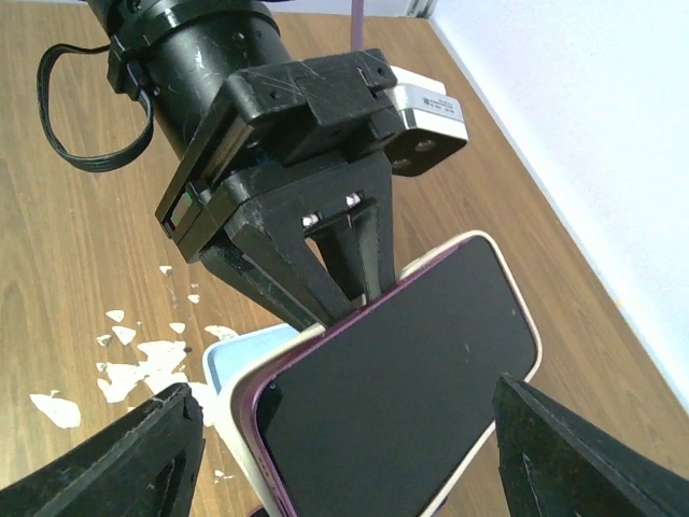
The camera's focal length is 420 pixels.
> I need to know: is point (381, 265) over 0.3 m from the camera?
No
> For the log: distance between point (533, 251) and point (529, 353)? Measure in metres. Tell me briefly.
Roughly 0.324 m in a straight line.
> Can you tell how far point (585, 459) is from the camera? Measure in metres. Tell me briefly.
About 0.061 m from the camera.
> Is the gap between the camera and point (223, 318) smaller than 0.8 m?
Yes
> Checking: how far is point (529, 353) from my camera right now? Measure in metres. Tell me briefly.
0.198 m from the camera.
